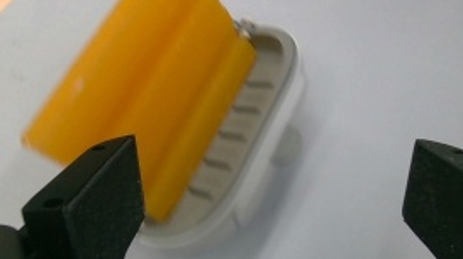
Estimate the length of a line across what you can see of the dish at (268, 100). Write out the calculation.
Actual span: about 11.8 cm
Opposite edges: (192, 244), (293, 43)
Span in pixels = sqrt((293 - 192)^2 + (244 - 43)^2) = 225 px
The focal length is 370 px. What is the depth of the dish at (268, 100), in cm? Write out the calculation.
Depth = focal length * actual span / span in pixels = 370 * 11.8 / 225 = 19.4 cm
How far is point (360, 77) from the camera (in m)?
0.245
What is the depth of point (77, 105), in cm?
15.4
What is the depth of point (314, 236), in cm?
21.3
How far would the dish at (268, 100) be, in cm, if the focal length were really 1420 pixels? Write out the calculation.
Depth = focal length * actual span / span in pixels = 1420 * 11.8 / 225 = 74.5 cm
